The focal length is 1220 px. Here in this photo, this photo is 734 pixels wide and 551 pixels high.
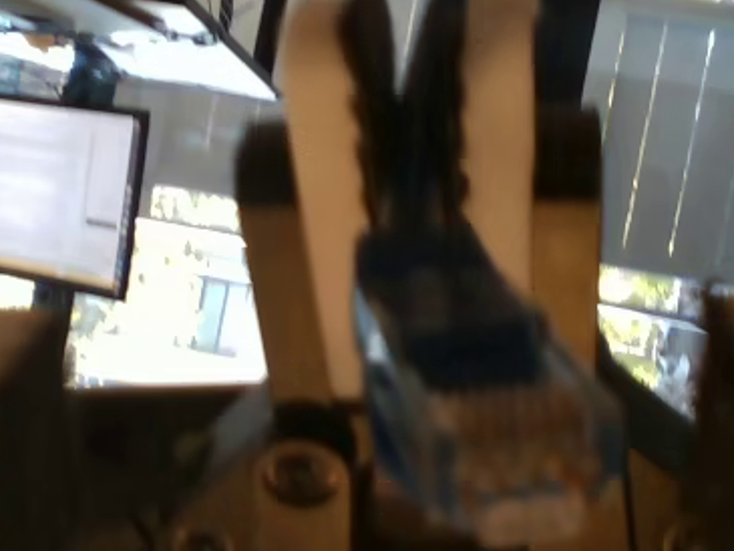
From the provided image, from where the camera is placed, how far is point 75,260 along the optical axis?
86.06 inches

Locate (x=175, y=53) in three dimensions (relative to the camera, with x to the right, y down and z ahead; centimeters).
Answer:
(-31.5, -36.6, 205.6)

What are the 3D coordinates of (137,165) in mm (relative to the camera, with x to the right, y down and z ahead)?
(-399, -190, 2157)

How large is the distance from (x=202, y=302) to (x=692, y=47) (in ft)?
3.884

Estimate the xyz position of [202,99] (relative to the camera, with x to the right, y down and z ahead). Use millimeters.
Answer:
(-362, -386, 2725)

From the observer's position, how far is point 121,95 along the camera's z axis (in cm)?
249.3

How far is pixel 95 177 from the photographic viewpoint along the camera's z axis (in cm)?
217.7

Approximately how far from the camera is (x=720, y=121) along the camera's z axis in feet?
8.333

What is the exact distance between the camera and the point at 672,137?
2.567 metres

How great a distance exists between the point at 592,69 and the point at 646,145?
20.0 cm

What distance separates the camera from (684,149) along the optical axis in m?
2.560

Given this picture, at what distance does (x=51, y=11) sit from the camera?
1.904m

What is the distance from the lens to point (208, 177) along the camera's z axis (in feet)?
8.914

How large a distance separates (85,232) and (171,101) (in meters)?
0.646

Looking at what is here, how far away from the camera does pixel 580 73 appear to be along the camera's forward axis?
2557mm
